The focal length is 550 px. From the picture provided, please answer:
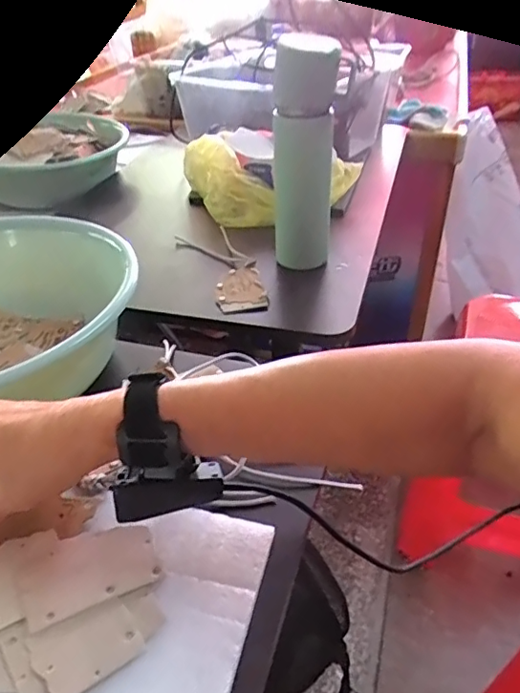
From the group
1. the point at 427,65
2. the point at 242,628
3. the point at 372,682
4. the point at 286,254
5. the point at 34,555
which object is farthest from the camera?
the point at 427,65

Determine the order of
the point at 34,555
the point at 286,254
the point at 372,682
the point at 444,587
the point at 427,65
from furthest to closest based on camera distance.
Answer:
the point at 427,65 → the point at 444,587 → the point at 372,682 → the point at 286,254 → the point at 34,555

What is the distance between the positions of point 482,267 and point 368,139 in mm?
811

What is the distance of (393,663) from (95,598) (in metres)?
0.886

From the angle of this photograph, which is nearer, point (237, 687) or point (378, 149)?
point (237, 687)

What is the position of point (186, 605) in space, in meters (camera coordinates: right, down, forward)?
(-0.045, 0.160, 0.338)

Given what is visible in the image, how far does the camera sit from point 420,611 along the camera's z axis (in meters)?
1.078

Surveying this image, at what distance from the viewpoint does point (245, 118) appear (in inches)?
37.59

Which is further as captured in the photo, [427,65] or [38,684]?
[427,65]

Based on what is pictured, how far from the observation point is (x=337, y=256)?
75.8 centimetres

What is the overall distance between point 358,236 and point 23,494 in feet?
1.895

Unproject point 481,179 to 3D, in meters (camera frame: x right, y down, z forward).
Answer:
(0.712, -0.537, 1.759)

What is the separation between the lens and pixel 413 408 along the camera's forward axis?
0.298m

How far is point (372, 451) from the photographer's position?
12.88 inches

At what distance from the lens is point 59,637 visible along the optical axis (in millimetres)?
319

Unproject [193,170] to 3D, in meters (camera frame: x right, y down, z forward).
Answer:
(-0.108, -0.286, 0.884)

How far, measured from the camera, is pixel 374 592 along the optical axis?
114.9 cm

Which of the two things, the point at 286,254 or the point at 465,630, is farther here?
the point at 465,630

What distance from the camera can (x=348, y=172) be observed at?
2.779 ft

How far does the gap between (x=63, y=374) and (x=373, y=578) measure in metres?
0.926

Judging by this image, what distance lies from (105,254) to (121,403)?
284mm

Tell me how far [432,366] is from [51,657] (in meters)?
0.268

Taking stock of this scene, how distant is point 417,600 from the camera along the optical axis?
1090 millimetres
